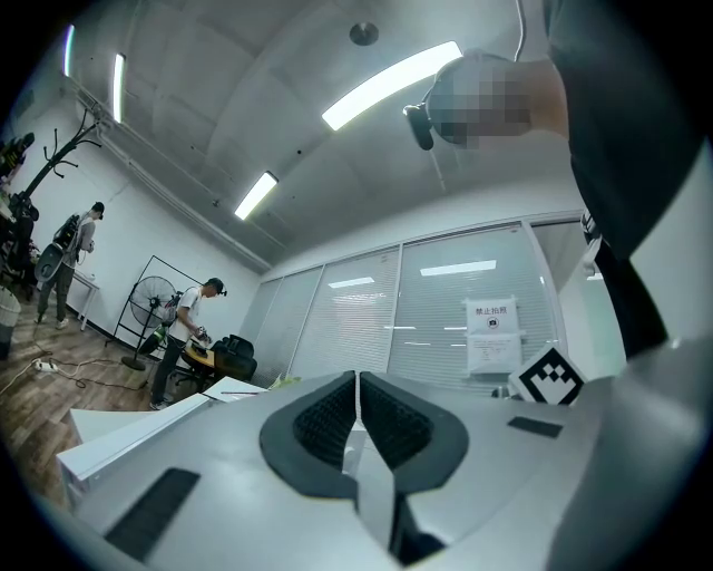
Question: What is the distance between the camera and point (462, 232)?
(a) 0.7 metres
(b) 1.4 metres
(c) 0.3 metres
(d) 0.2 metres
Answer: (b) 1.4 metres

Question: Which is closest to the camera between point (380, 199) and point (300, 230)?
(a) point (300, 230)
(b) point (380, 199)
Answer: (b) point (380, 199)

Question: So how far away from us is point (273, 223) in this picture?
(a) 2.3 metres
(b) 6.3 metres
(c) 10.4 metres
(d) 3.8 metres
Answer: (d) 3.8 metres

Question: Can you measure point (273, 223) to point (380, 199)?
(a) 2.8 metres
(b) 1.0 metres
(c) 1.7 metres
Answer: (a) 2.8 metres

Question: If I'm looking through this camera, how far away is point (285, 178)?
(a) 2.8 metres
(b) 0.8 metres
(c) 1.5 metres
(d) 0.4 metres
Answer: (a) 2.8 metres

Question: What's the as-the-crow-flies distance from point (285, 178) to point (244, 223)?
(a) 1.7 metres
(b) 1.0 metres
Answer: (a) 1.7 metres

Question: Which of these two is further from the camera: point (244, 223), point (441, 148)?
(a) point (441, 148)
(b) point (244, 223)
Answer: (b) point (244, 223)

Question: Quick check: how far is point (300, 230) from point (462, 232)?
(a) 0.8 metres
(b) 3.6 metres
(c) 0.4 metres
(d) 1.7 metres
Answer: (b) 3.6 metres

